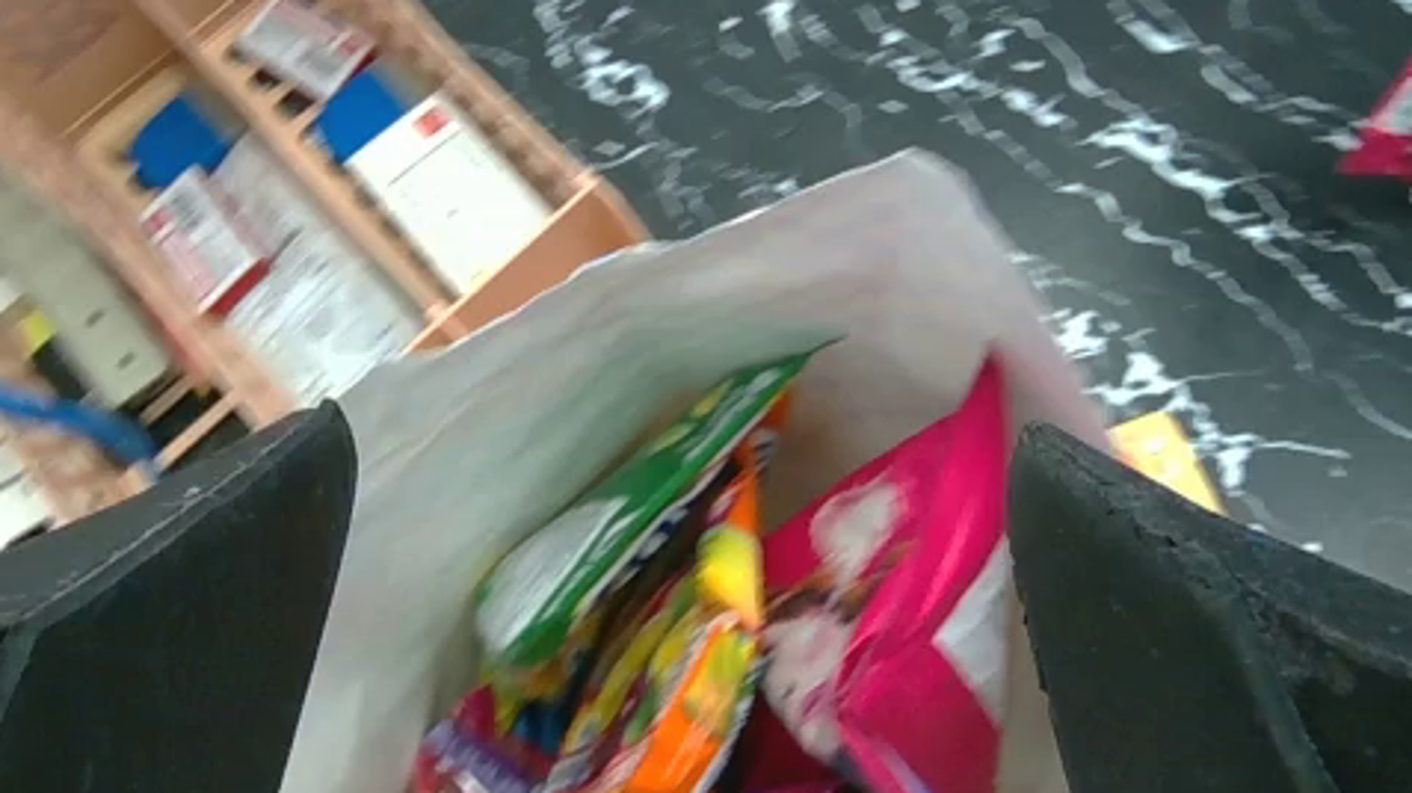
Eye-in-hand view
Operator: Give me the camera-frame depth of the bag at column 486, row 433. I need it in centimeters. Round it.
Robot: Estimated at 34 centimeters.
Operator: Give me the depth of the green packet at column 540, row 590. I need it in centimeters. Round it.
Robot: Estimated at 35 centimeters.
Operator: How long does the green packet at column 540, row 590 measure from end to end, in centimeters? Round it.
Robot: Probably 13 centimeters.
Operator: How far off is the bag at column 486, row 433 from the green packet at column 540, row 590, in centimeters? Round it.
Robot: Somewhere around 5 centimeters.
